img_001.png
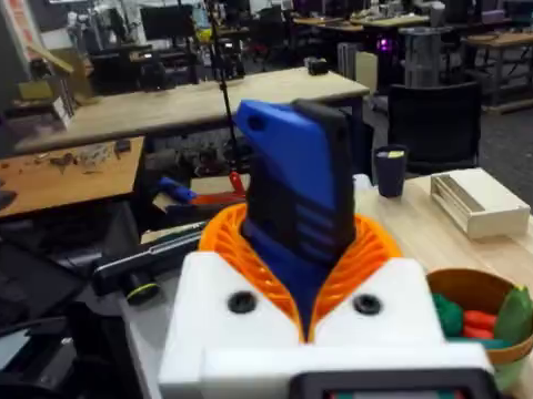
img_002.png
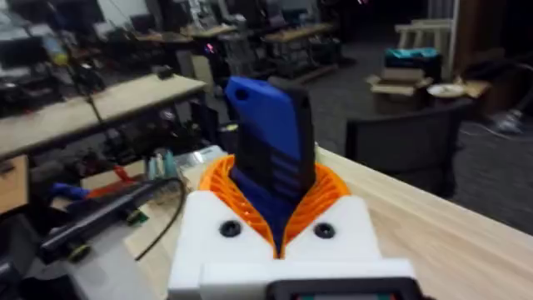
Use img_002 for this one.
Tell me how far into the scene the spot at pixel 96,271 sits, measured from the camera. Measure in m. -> 0.30 m.
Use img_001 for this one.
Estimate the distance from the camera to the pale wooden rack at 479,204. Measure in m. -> 0.77 m.
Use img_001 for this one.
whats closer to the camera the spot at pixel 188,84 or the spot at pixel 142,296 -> The spot at pixel 142,296.
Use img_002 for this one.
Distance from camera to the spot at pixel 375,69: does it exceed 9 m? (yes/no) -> No.
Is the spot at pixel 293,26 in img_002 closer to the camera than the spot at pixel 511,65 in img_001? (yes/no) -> No.
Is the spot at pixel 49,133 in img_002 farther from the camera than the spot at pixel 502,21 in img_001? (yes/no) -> No.
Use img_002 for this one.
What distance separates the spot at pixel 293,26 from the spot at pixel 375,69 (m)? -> 1.52 m.
